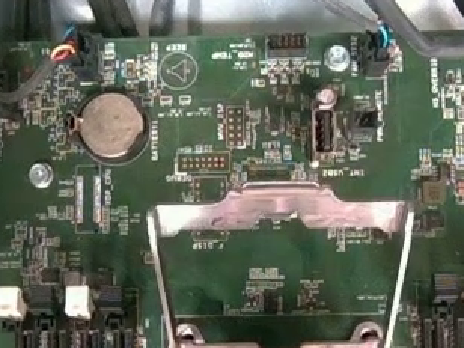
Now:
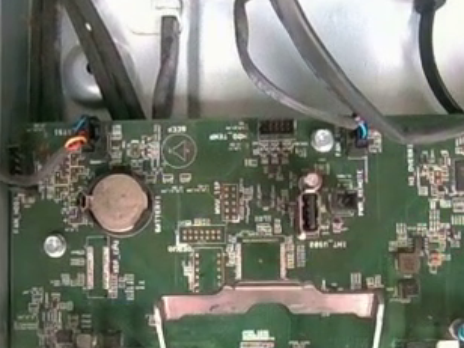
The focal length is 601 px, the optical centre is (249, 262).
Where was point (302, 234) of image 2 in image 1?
[314, 160]
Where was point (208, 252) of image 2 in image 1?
[210, 181]
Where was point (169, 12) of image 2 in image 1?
out of view
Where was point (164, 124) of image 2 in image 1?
[163, 42]
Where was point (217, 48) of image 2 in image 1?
out of view
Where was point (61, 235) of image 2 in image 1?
[47, 164]
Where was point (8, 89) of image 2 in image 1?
out of view
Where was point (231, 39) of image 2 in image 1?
out of view
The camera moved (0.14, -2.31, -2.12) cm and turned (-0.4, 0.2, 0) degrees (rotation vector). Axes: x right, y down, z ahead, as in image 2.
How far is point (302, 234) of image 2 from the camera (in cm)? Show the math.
Match in image 1: (314, 160)
Lens distortion: small
Corrected for the turn = (314, 160) rotated by (0.4, -0.2, 0) degrees = (312, 156)
Parallax in y = 156 - 234 = -78 px
Pixels from centre = 156 - 262 = -106 px
Depth = (focal length * move down - pixels from centre * move ahead) / parallax = (601 * (-2.31) - (-106) * (-2.12)) / (-78) = (-1388.31 - 224.72) / (-78) = -1613.03 / (-78) = 20.7 cm
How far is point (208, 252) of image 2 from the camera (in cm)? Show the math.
Match in image 1: (210, 181)
Lens distortion: small
Corrected for the turn = (210, 181) rotated by (0.4, -0.2, 0) degrees = (208, 177)
Parallax in y = 177 - 252 = -75 px
Pixels from centre = 177 - 262 = -85 px
Depth = (focal length * move down - pixels from centre * move ahead) / parallax = (601 * (-2.31) - (-85) * (-2.12)) / (-75) = (-1388.31 - 180.2) / (-75) = -1568.51 / (-75) = 20.9 cm
